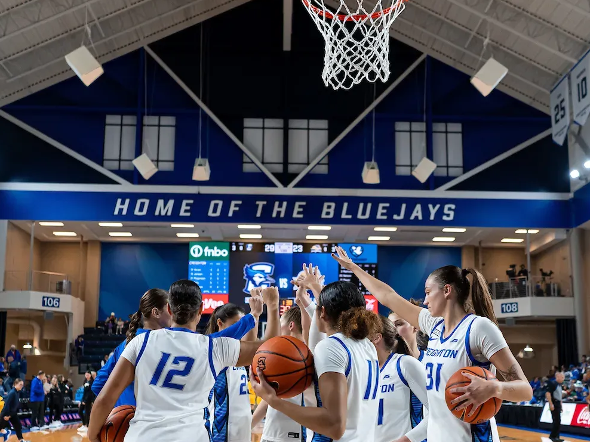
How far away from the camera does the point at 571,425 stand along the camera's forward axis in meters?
17.3

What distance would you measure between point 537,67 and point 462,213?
5.54 m

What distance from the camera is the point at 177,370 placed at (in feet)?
12.3

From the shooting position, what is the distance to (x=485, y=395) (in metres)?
3.22

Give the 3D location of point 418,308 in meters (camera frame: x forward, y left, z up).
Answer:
(4.37, -0.74, -0.53)

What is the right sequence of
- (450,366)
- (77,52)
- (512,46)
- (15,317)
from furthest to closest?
(15,317) > (512,46) > (77,52) > (450,366)

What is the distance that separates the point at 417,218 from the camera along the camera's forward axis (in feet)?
84.2

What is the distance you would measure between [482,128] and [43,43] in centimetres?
1562

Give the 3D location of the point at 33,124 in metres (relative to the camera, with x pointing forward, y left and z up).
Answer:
(26.01, 9.38, 3.47)

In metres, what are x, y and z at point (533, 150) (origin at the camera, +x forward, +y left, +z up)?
(26.44, -8.69, 2.59)

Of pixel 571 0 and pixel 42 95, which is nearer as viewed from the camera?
pixel 571 0

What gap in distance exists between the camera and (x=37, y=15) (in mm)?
21304

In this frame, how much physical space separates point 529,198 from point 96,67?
15378mm

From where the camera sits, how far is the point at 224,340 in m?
3.87

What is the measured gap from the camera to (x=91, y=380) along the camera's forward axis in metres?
20.1

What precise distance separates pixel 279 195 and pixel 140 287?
761 cm

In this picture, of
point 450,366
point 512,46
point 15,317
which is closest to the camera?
point 450,366

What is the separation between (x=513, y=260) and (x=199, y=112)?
46.5 ft

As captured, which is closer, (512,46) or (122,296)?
(512,46)

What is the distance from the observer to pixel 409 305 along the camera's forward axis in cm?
440

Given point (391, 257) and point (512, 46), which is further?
point (391, 257)

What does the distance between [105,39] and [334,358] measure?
23014 millimetres

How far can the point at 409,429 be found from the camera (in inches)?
180
